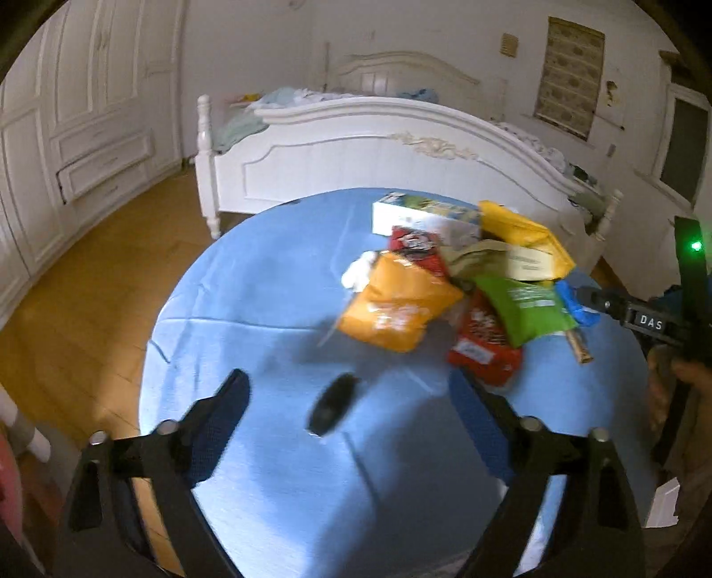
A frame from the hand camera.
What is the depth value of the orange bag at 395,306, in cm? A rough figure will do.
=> approx. 18 cm
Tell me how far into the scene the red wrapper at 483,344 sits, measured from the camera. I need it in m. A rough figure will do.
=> approx. 0.16 m
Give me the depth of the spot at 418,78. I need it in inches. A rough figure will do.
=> approx. 81 in
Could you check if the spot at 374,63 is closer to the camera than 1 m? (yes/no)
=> no
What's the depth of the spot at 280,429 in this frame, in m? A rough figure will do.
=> approx. 0.14 m
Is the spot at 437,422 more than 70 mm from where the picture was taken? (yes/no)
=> yes
